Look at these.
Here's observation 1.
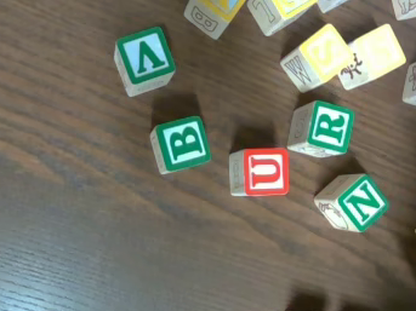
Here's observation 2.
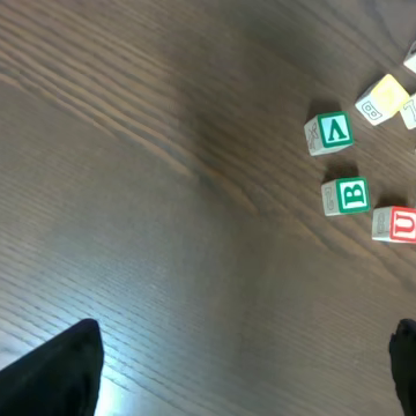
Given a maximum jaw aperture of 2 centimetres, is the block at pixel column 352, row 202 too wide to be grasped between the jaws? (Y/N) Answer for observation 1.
Y
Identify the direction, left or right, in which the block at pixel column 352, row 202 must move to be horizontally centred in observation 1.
left
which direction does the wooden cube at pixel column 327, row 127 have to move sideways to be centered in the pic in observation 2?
left
